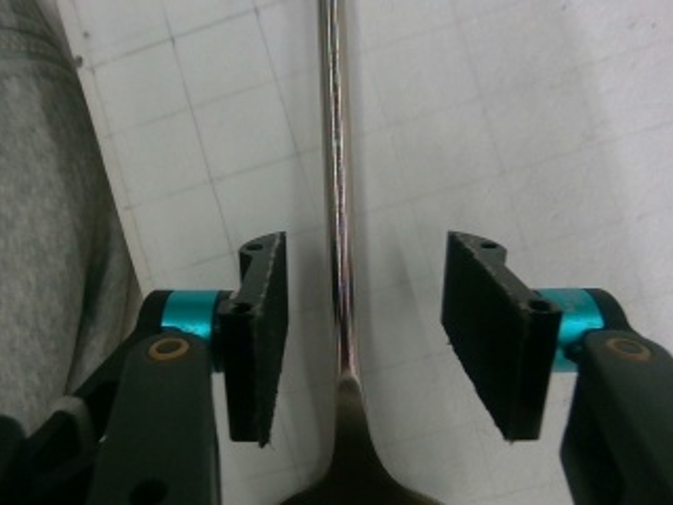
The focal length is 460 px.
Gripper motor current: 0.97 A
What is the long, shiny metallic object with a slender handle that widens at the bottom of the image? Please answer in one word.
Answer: Utensil
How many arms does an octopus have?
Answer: Eight arms
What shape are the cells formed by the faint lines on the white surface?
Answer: The cells are approximately square.
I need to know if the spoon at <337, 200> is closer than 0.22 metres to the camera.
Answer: yes
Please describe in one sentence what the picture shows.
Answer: A long metal utensil lies on a white surface marked with a grid, between the two black jaws of an open gripper with teal parts, while grey fabric is visible at the left.
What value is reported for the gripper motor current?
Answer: The reported gripper motor current is 0.97 A.
